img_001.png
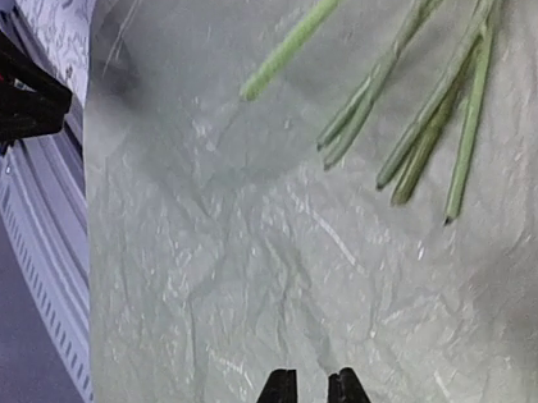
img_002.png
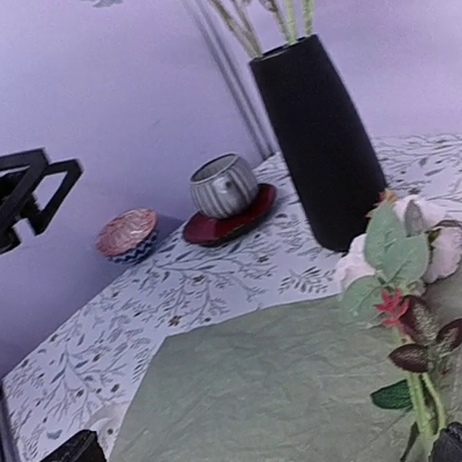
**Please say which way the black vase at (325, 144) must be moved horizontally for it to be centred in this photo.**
Left.

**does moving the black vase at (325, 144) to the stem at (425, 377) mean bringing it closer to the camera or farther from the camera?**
Closer.

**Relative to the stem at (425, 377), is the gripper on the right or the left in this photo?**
Left.

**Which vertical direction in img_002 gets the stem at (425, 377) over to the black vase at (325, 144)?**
Up.

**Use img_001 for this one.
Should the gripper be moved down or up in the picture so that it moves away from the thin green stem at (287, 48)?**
Down.

